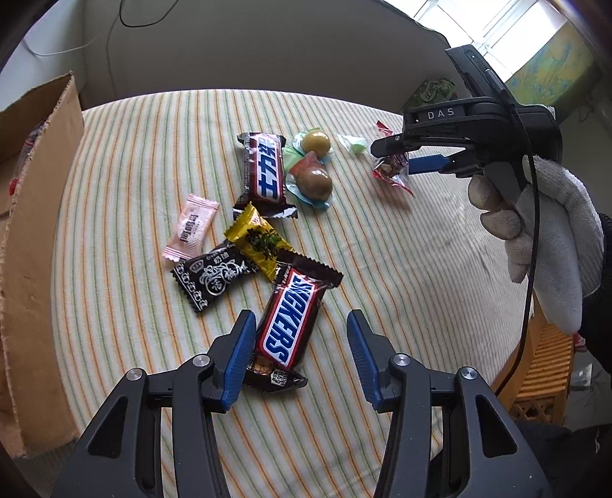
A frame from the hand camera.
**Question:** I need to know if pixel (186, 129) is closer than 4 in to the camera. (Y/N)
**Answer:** N

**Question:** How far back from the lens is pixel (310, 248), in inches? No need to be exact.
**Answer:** About 6 in from the camera.

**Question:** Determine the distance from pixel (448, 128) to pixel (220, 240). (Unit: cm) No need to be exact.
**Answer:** Around 16 cm, point to point.

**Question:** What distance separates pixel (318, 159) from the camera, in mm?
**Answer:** Pixel (318, 159) sits about 190 mm away.

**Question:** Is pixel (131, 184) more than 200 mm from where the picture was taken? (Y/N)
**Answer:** N

